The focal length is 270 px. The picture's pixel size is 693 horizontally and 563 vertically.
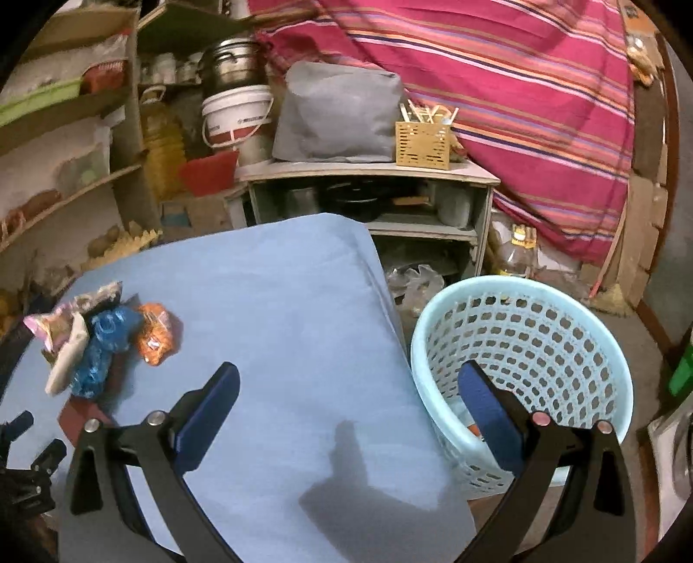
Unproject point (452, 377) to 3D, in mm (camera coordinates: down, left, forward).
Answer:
(140, -156, 358)

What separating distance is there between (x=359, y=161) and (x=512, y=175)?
662 mm

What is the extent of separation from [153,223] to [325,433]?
96.6cm

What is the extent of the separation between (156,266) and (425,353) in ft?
1.610

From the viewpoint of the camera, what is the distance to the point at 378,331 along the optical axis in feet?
0.854

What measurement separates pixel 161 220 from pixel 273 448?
948 millimetres

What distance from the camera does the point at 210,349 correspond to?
251mm

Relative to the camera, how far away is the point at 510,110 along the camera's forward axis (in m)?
0.735

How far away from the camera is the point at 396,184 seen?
860 millimetres

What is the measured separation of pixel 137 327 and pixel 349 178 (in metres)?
0.806

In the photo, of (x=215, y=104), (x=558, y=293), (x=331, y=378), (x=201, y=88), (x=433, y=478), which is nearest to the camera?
(x=433, y=478)

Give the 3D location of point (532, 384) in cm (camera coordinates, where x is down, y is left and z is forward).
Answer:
(15.0, -27.5, 30.7)

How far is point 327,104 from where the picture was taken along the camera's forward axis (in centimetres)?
68.2

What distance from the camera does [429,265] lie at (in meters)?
1.024

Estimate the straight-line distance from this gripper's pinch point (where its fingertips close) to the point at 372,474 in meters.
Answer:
0.095

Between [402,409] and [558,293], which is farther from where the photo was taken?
[558,293]

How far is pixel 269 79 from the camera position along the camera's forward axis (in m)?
0.848

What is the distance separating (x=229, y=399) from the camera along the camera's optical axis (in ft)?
0.302

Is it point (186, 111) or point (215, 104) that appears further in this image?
point (186, 111)

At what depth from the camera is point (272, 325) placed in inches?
11.02

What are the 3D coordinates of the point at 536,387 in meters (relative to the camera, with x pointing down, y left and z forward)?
(0.153, -0.280, 0.299)

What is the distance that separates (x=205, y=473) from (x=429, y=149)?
791mm

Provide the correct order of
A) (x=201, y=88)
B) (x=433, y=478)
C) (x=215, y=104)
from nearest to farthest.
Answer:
(x=433, y=478) < (x=215, y=104) < (x=201, y=88)

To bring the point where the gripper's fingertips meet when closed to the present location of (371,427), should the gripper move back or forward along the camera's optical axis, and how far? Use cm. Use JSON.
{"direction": "forward", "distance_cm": 4.7}

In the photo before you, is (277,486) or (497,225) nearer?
(277,486)

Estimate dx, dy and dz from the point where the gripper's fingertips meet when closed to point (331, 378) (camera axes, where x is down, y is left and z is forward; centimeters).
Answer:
(4.4, 1.5, 8.9)

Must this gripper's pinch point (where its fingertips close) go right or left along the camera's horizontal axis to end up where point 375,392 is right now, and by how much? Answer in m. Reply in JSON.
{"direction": "right", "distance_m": 0.022}
